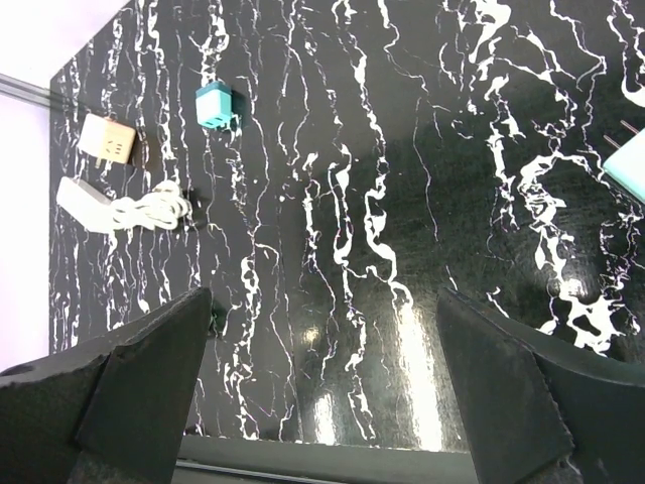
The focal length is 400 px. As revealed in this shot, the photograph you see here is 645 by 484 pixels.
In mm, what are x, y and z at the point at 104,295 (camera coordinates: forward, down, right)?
(639, 81, -362)

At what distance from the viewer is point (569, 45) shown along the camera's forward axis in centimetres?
29.1

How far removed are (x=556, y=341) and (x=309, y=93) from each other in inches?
15.53

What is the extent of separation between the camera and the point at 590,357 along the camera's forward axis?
0.082 metres

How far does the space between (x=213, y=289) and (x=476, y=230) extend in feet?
1.053

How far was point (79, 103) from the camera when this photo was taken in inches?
29.60

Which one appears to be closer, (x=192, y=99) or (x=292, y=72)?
(x=292, y=72)

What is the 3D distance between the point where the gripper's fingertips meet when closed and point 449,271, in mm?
208

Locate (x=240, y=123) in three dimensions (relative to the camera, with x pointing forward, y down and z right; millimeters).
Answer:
(489, -152, -107)

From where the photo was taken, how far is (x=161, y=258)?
0.557 m

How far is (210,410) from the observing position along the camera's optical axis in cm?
47.7

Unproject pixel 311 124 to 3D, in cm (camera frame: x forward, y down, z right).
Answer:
(42.4, -13.1, -1.6)

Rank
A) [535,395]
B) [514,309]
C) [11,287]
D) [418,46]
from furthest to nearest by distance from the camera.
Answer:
[11,287] > [418,46] > [514,309] > [535,395]

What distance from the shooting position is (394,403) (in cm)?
34.7

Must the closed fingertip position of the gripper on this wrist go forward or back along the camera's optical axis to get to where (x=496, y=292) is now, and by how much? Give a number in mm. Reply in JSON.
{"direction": "forward", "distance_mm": 158}

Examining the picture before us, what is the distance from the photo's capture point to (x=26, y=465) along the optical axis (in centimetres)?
6.2

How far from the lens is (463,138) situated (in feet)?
1.085

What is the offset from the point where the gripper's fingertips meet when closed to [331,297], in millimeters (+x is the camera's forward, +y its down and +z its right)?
(243, 32, 6)

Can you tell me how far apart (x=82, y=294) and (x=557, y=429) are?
770 millimetres

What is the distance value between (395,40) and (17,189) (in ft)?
2.700

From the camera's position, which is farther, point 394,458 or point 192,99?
point 192,99

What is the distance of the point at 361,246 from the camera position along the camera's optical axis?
0.378m

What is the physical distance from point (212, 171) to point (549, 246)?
39.6cm

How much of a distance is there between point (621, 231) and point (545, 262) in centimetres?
5.1

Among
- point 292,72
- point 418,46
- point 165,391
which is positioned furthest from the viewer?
point 292,72

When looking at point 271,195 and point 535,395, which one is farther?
point 271,195

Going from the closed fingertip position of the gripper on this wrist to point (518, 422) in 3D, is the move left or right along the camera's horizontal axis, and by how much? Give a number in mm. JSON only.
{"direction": "right", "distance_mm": 44}
